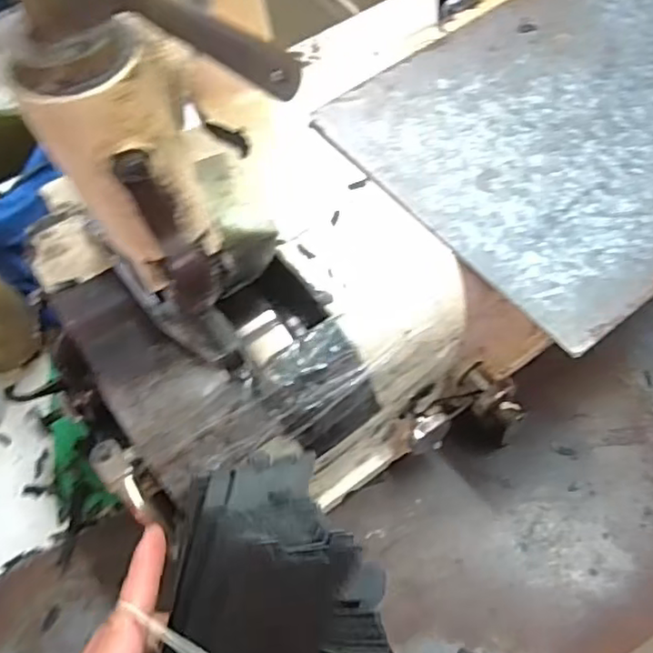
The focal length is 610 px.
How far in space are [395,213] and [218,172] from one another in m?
0.11

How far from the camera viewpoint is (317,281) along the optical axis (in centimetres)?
36.8

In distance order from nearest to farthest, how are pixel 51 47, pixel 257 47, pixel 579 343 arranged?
pixel 51 47 → pixel 257 47 → pixel 579 343

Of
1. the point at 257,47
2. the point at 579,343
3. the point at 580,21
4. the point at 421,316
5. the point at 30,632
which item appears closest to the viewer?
the point at 257,47

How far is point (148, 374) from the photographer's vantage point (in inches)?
13.69

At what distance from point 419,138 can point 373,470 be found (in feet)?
0.76

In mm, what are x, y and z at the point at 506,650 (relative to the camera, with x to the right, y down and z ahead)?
(115, 208, 374)

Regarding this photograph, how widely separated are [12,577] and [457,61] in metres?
0.48

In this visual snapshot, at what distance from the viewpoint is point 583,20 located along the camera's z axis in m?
0.46

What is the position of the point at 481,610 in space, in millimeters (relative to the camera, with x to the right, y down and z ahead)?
(103, 189, 390)

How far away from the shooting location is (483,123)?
16.38 inches

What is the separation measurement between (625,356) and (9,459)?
0.48m

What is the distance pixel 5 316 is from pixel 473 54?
407 millimetres

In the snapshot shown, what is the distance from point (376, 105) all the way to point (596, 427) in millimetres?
283

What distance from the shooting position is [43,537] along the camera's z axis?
1.467 feet

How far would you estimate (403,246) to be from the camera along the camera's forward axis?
0.38 meters

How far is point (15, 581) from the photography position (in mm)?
433

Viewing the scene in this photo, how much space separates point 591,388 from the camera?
0.46 m

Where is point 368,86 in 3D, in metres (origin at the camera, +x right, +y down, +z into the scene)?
(0.031, -0.169, 0.444)

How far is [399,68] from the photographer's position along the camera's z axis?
45.2 centimetres

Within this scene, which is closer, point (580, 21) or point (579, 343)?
point (579, 343)

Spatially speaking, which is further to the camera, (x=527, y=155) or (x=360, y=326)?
(x=527, y=155)

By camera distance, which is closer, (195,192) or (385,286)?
(195,192)
